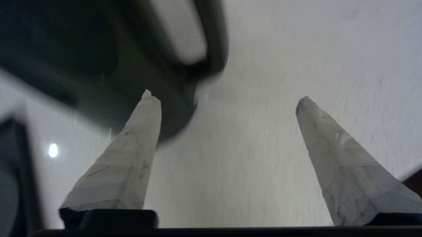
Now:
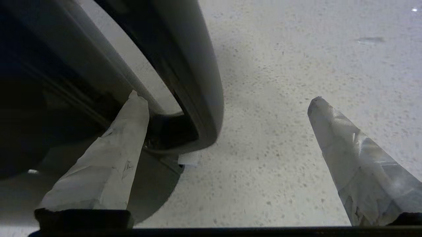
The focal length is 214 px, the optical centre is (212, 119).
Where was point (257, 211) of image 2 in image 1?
[250, 137]
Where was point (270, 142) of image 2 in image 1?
[263, 90]
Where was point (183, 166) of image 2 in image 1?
[196, 106]
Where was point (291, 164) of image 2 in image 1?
[277, 106]
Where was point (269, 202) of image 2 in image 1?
[259, 132]
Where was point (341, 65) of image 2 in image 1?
[324, 33]
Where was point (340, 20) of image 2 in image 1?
out of view
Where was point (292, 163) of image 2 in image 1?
[278, 105]
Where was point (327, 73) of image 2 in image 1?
[313, 39]
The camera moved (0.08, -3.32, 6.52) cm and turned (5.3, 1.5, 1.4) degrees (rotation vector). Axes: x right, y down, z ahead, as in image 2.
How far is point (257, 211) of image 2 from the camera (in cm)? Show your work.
In image 1: (250, 137)
Lens distortion: small
Corrected for the turn = (250, 137) rotated by (-5.3, -1.5, -1.4) degrees = (245, 156)
Shift in y = 156 - 211 = -55 px
Pixels from centre = 156 - 119 = 37 px
Depth = (focal length * move down - pixels from centre * move ahead) / shift = (214 * (-3.32) - 37 * 6.52) / (-55) = (-710.48 - 241.24) / (-55) = -951.72 / (-55) = 17.3 cm
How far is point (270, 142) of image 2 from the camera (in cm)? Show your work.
In image 1: (263, 90)
Lens distortion: small
Corrected for the turn = (263, 90) rotated by (-5.3, -1.5, -1.4) degrees = (256, 109)
Shift in y = 109 - 142 = -33 px
Pixels from centre = 109 - 119 = -10 px
Depth = (focal length * move down - pixels from centre * move ahead) / shift = (214 * (-3.32) - (-10) * 6.52) / (-33) = (-710.48 - (-65.2)) / (-33) = -645.28 / (-33) = 19.6 cm
